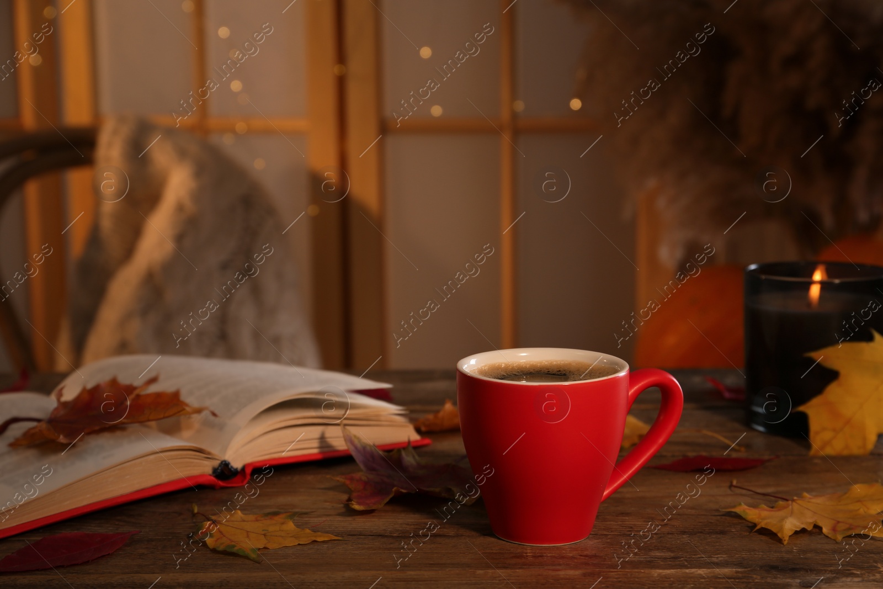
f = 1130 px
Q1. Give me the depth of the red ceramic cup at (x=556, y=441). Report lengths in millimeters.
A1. Close to 554 mm.

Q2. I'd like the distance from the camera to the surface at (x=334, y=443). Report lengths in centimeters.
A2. It's about 67.7 cm away.

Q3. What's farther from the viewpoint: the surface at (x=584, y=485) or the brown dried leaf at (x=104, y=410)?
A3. The more distant is the brown dried leaf at (x=104, y=410).

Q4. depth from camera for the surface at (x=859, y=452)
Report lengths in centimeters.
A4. The surface at (x=859, y=452) sits about 67.6 cm away.

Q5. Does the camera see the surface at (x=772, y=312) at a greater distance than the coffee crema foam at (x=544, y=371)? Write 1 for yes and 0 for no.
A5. 1

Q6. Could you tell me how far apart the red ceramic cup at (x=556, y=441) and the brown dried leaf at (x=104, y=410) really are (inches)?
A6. 10.7 in or so.

